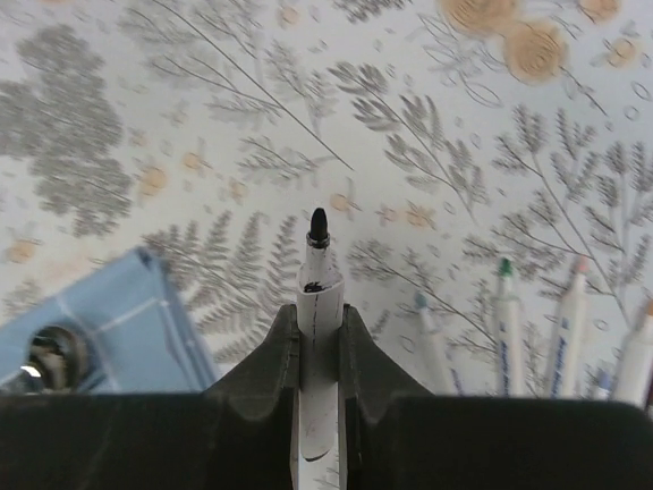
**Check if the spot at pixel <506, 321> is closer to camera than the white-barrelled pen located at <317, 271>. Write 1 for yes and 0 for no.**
0

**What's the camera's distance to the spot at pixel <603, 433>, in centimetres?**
3.2 centimetres

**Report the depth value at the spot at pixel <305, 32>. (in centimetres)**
24.6 centimetres

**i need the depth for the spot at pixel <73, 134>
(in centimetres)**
26.7 centimetres

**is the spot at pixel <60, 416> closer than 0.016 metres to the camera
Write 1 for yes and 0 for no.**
0

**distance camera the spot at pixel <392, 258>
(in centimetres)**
23.5 centimetres

